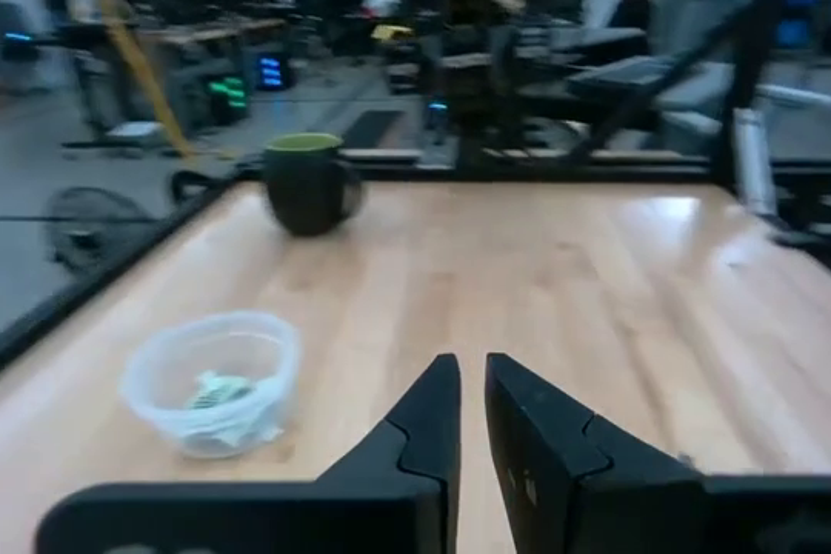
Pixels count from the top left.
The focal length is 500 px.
[request] On which side should I place a label so it stays clear of the round cup, right or left?
[reply] Right.
[request] A time-of-flight sensor at the camera times light round trips. Which gives the longer round trip: the round cup or the dark green mug?
[reply] The dark green mug.
[request] After exchanging the positions of the dark green mug and the round cup, would the camera see the round cup as the more distant of the two?
[reply] Yes.
[request] For a narrow frame that holds only half the photo, left or right, which half should go in so the round cup is excluded?
[reply] Right.
